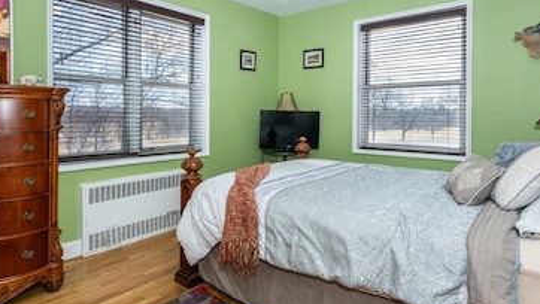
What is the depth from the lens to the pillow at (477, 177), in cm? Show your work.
Edge pixels: (484, 158), (459, 204)
Physical size across the view ≈ 26.1 cm
Apparent size = sqrt((484 - 459)^2 + (204 - 158)^2) = 52 px
Focal length ≈ 360 px
Depth = focal length * physical size / apparent size = 360 * 26.1 / 52 = 180.7 cm
